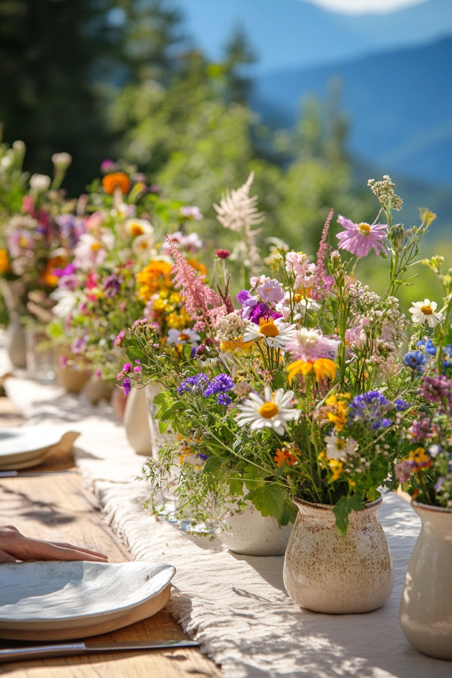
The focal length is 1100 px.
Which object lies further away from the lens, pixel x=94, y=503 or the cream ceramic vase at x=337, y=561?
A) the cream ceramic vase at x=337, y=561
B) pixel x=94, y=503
B

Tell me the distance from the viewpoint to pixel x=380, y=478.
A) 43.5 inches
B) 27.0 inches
A

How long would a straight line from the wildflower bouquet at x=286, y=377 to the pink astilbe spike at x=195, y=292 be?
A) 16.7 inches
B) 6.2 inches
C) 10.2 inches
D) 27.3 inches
B

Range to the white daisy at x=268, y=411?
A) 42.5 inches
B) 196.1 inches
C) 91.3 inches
A

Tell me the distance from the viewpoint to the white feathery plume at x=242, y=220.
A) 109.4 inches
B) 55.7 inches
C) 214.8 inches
B

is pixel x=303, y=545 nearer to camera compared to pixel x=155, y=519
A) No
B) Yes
B

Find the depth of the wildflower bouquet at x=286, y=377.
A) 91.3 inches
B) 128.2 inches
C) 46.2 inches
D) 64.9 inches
C

